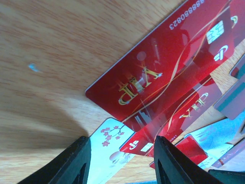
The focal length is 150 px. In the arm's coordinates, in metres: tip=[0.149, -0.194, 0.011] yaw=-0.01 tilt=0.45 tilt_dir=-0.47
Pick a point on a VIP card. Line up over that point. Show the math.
VIP card: pixel (160, 72)
Spot straight below the gripper: (116, 133)
Gap right in the picture ≈ 0.027 m
Gap up in the picture ≈ 0.041 m
Picture right, in the arm's axes = (cos(yaw), sin(yaw)) = (cos(-0.01), sin(-0.01)) = (1.000, -0.010)
Picture up, in the arm's axes = (-sin(yaw), cos(yaw)) = (0.010, 1.000)
Move = gap right · picture right + gap up · picture up = 0.027 · (1.000, -0.010) + 0.041 · (0.010, 1.000) = (0.027, 0.041) m
Goal = tip + move = (0.149, -0.194) + (0.027, 0.041) = (0.176, -0.153) m
Distance to move = √(0.027² + 0.041²) = 0.049 m
Lined up to begin with (within 0.02 m)? 0.049 ≥ 0.02, so no
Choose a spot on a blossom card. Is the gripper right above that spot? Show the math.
Blossom card: pixel (108, 154)
Spot straight below the gripper: (116, 133)
Gap right in the picture ≈ -0.008 m
Gap up in the picture ≈ -0.022 m
Picture right, in the arm's axes = (cos(yaw), sin(yaw)) = (cos(-0.01), sin(-0.01)) = (1.000, -0.010)
Picture up, in the arm's axes = (-sin(yaw), cos(yaw)) = (0.010, 1.000)
Move = gap right · picture right + gap up · picture up = -0.008 · (1.000, -0.010) + (-0.022) · (0.010, 1.000) = (-0.008, -0.022) m
Goal = tip + move = (0.149, -0.194) + (-0.008, -0.022) = (0.141, -0.216) m
Distance to move = √((-0.008)² + (-0.022)²) = 0.023 m
Lined up (within 0.02 m)? 0.023 ≥ 0.02, so no
